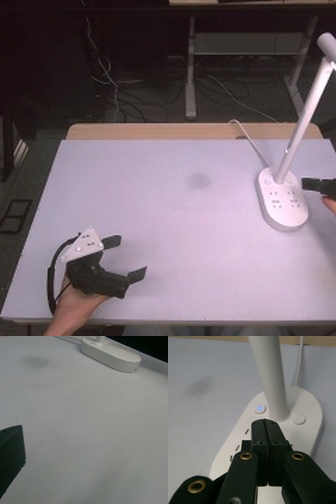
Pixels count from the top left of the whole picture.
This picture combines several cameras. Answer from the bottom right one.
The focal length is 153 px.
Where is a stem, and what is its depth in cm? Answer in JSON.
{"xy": [269, 370], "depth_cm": 12.5}
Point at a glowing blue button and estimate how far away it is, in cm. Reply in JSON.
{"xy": [260, 409], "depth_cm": 20.1}
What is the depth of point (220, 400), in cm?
27.6
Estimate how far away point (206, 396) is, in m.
0.29
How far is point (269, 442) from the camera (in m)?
0.08
